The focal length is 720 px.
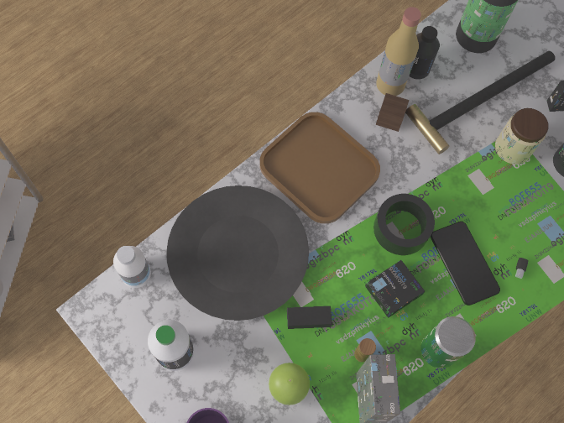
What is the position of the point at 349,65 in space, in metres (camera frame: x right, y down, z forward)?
(0.227, -0.492, 2.435)

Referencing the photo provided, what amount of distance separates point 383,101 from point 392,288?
374 millimetres

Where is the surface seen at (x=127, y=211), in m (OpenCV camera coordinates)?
(-0.475, 0.001, 2.216)

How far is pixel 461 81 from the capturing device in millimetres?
1506

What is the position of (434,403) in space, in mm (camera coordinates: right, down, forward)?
(425, 536, 2029)

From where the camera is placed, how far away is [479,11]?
1424 mm

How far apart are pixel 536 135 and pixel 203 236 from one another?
2.118 ft

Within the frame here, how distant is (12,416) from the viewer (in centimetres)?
198.2

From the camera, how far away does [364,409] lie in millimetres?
1183

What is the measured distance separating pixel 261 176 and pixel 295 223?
0.12 metres

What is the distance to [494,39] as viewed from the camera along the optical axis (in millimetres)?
1502

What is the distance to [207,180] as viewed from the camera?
2.26 meters

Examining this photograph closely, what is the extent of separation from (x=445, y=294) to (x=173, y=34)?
1511 mm

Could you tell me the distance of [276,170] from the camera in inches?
55.73

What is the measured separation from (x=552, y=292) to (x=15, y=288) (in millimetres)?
1499

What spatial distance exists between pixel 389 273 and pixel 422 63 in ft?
1.43

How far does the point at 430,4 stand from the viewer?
2536mm

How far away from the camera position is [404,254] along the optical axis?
1.36 m
